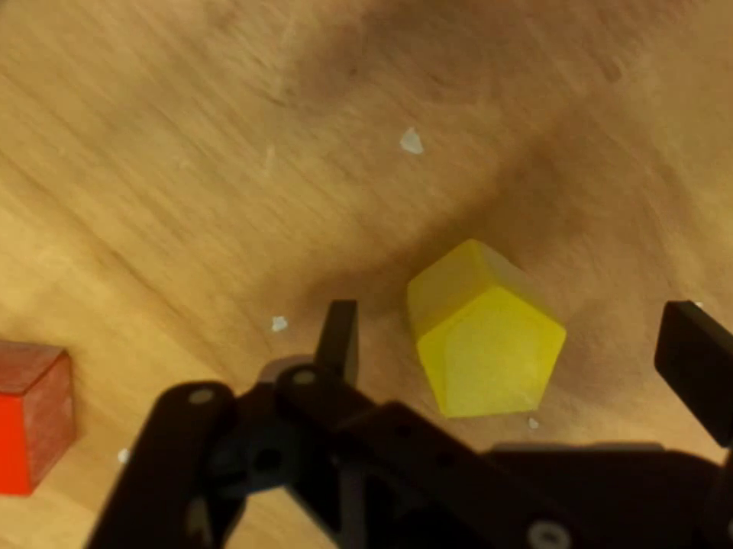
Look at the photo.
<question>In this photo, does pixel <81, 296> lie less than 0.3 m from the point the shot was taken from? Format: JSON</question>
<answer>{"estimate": true}</answer>
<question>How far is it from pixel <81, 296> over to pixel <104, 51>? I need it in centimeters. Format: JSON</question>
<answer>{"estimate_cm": 7.8}</answer>
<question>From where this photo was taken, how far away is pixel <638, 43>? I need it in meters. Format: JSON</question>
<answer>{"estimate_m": 0.163}</answer>
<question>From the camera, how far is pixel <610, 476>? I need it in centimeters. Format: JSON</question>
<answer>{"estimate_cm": 8.6}</answer>
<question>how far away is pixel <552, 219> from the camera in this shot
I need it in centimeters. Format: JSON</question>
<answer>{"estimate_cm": 18.2}</answer>
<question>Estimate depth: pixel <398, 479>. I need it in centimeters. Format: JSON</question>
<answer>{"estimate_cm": 8.2}</answer>
